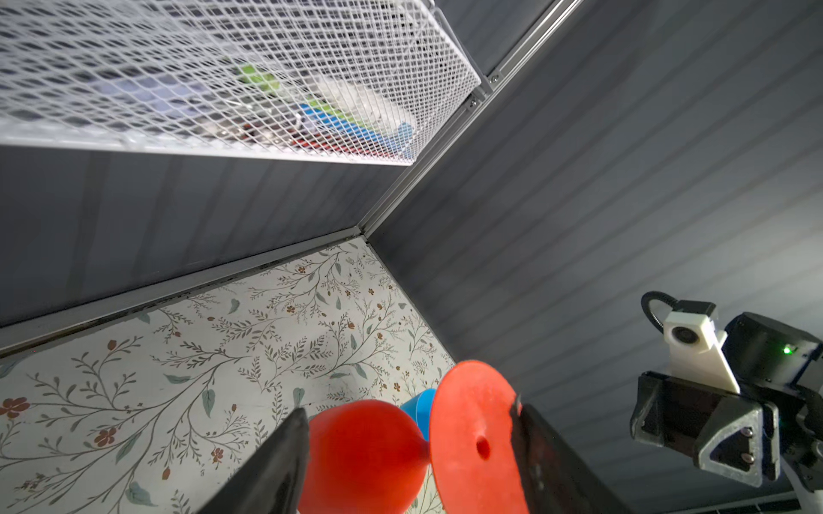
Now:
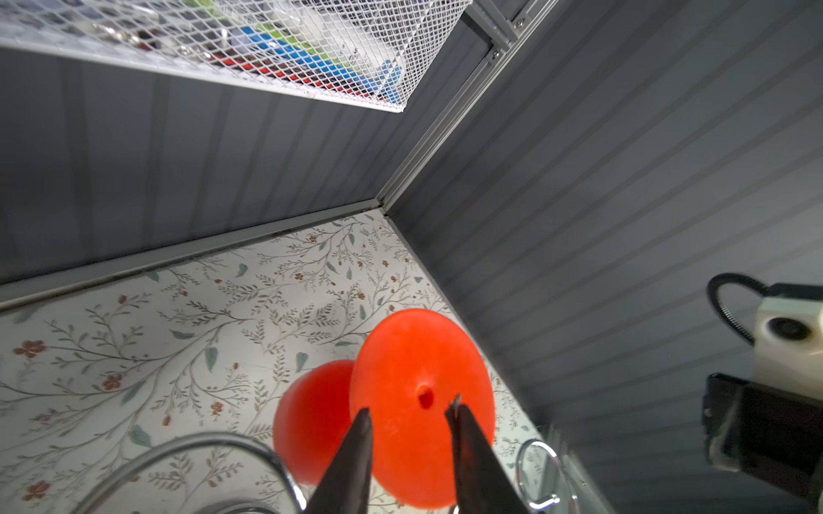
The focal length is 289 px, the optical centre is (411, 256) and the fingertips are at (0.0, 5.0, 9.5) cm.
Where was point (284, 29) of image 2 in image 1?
[322, 99]
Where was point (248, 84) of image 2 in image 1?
[313, 158]
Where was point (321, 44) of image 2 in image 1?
[351, 110]
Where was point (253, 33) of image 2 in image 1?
[307, 107]
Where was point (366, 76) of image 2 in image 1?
[388, 137]
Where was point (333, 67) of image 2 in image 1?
[363, 132]
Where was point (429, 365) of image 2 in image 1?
[481, 416]
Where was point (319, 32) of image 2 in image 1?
[352, 101]
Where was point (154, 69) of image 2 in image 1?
[251, 155]
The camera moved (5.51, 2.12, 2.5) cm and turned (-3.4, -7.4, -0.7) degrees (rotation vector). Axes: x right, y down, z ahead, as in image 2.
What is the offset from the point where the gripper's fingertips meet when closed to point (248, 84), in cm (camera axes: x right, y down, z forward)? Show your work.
Match in image 1: (313, 158)
Lens distortion: small
Without the rotation = (313, 158) rotated by (3.4, 7.4, 0.7) degrees = (353, 141)
Shift in x = 353 − 248 = 105 px
Pixels from centre = 353 − 411 = -58 px
Depth = (focal length × move right − pixels from centre × move ahead) / shift = (289 × 5.51 − (-58) × 2.5) / 105 = (1592.39 − (-145)) / 105 = 1737.39 / 105 = 16.5 cm
Right of the camera ≈ -9.3 cm
Down from the camera ≈ -9.2 cm
Offset = (right, down, depth) − fingertips = (-9.3, -9.2, 16.5) − (0.0, 5.0, 9.5) = (-9.3, -14.2, 7.0) cm
Between the fingers? no
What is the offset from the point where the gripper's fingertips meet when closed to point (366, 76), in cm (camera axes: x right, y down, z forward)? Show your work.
Match in image 1: (388, 137)
Lens distortion: small
Without the rotation = (388, 137) rotated by (3.4, 7.4, 0.7) degrees = (427, 117)
Shift in x = 427 − 366 = 61 px
Pixels from centre = 427 − 411 = 16 px
Depth = (focal length × move right − pixels from centre × move ahead) / shift = (289 × 5.51 − 16 × 2.5) / 61 = (1592.39 − 40) / 61 = 1552.39 / 61 = 25.4 cm
Right of the camera ≈ -3.9 cm
Down from the camera ≈ -14.9 cm
Offset = (right, down, depth) − fingertips = (-3.9, -14.9, 25.4) − (0.0, 5.0, 9.5) = (-3.9, -19.9, 15.9) cm
Between the fingers? no
